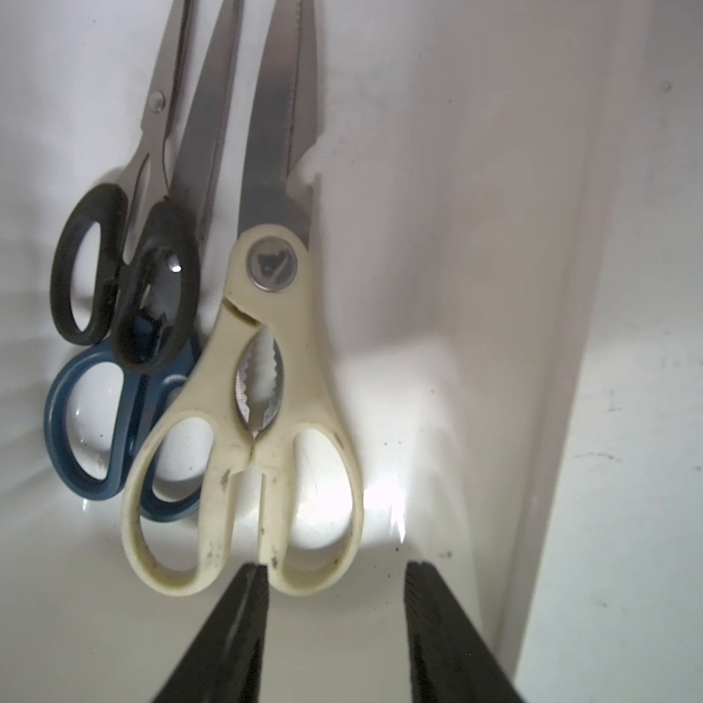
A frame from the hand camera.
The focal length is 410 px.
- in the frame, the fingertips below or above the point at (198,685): above
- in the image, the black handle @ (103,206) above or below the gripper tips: above
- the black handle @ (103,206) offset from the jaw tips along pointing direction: 7.6cm
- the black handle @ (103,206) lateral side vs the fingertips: left
